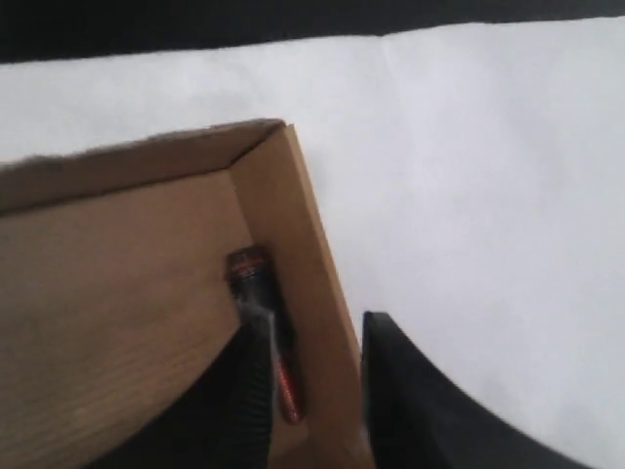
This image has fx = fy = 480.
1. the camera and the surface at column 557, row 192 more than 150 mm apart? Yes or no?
Yes.
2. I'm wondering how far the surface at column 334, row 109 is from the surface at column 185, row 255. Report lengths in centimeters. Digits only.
10.9
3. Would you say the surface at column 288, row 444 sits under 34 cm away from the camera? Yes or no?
Yes.
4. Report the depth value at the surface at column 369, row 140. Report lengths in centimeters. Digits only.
26.4
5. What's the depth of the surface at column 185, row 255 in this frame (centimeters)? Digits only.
20.5
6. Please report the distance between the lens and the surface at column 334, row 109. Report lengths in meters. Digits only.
0.254
